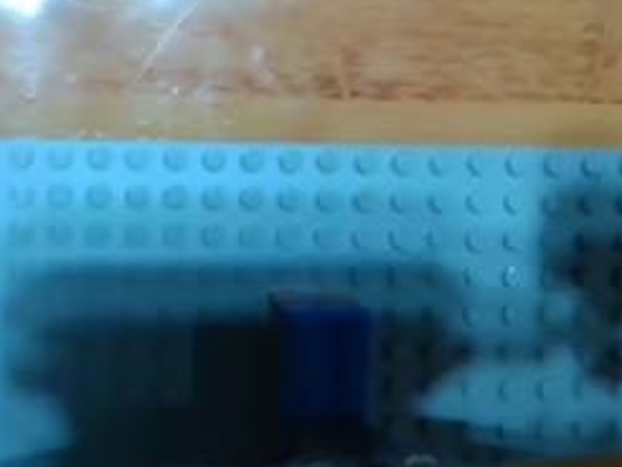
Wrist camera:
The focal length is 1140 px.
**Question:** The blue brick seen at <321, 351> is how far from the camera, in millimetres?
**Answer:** 228 mm

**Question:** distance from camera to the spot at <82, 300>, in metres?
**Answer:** 0.234 m

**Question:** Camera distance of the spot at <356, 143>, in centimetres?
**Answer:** 24.7 cm

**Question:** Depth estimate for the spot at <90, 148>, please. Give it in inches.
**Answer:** 9.2 in

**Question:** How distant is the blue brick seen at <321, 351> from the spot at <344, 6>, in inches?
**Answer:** 2.9 in

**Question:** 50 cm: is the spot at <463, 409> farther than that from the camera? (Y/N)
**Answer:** N

